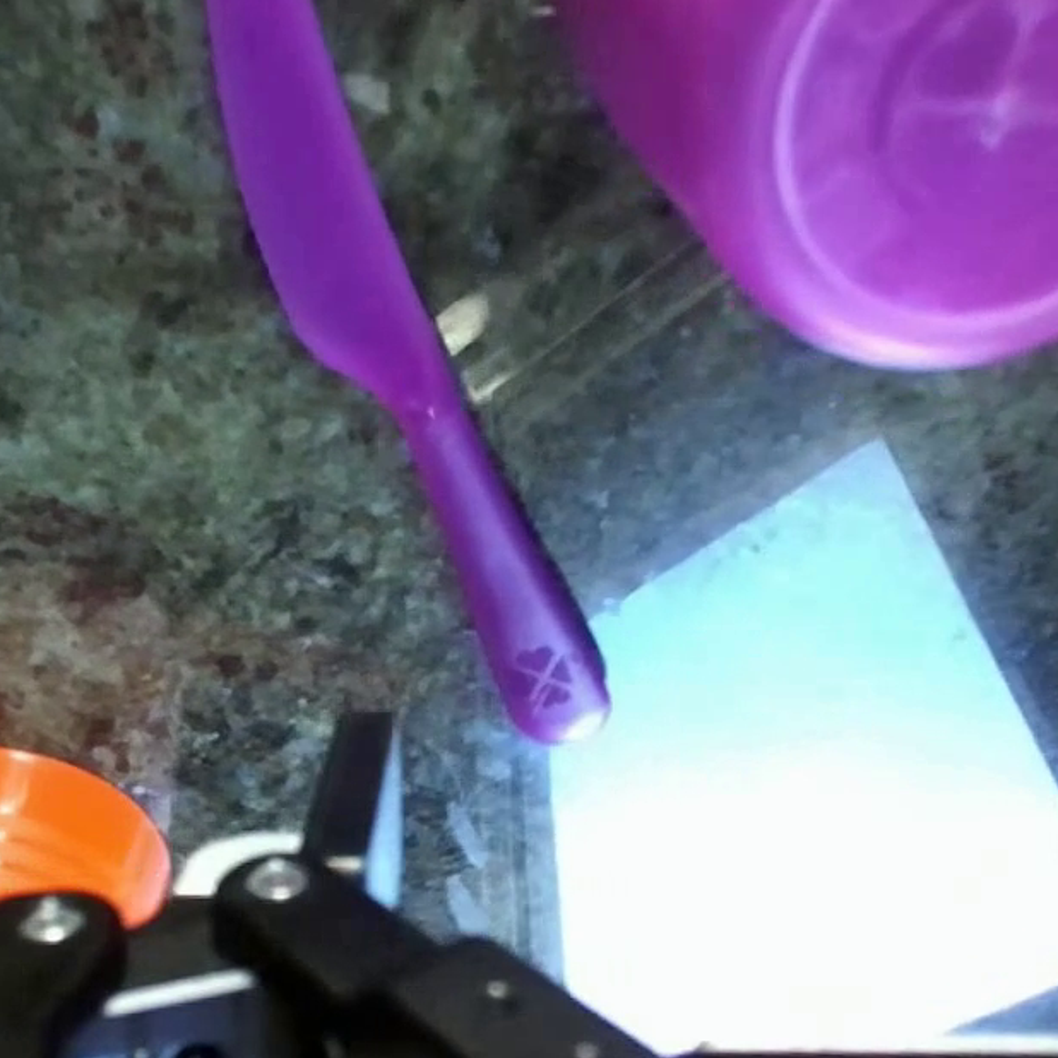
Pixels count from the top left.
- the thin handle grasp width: 0.017 m
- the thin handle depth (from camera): 0.260 m
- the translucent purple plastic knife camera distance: 0.214 m
